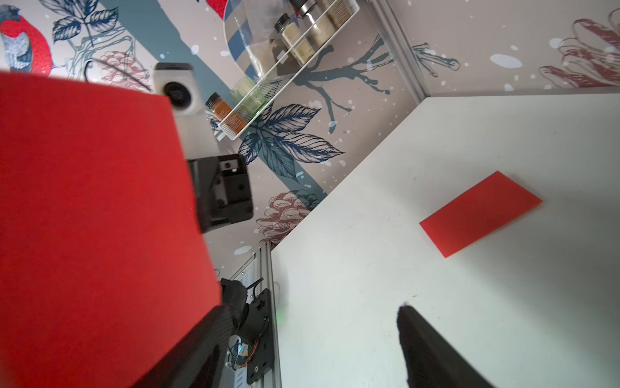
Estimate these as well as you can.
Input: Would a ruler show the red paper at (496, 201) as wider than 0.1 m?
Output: nope
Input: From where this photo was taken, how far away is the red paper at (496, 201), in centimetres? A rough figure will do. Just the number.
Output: 34
